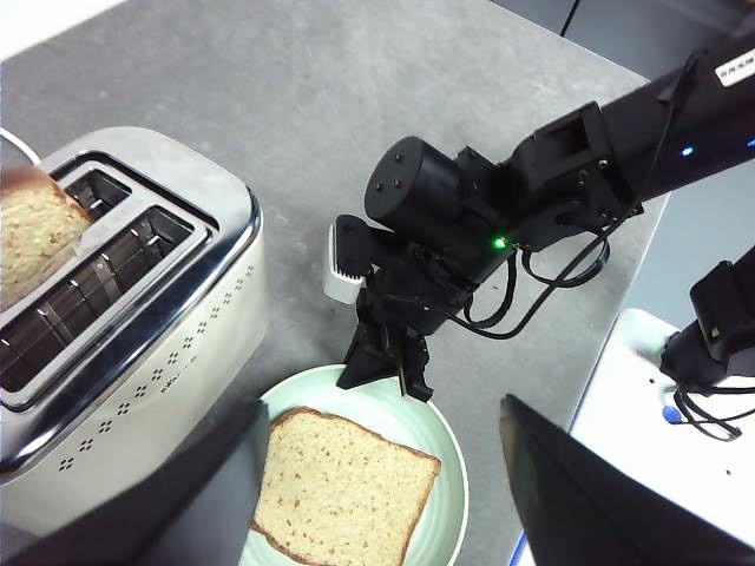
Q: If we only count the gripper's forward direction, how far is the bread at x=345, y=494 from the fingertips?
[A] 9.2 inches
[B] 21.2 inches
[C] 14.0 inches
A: [A]
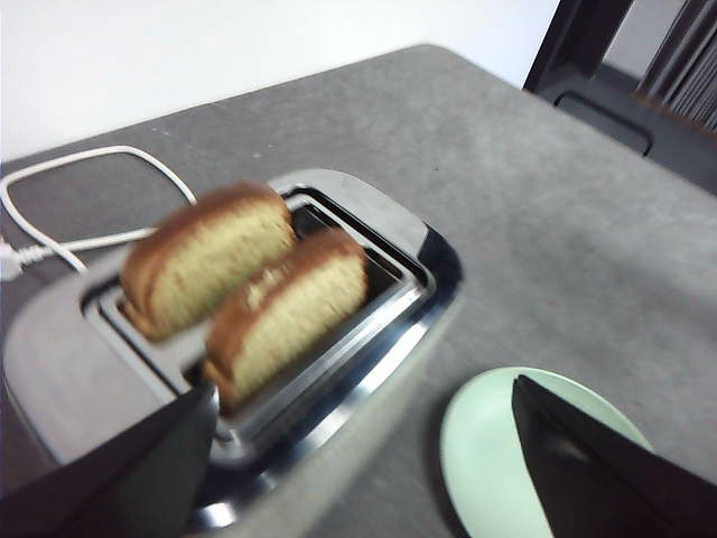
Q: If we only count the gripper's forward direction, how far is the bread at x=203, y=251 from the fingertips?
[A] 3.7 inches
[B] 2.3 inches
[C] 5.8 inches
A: [C]
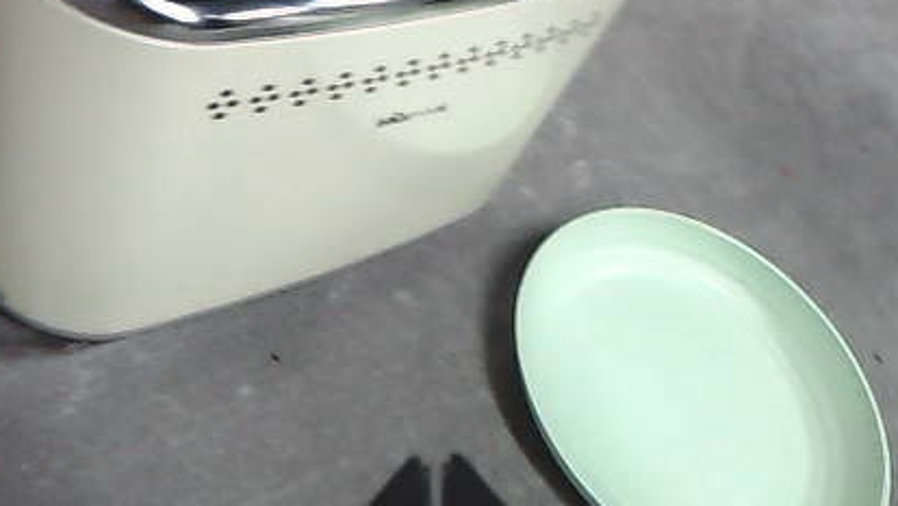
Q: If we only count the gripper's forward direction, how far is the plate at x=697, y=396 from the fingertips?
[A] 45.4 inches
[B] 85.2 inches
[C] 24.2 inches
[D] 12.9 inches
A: [D]
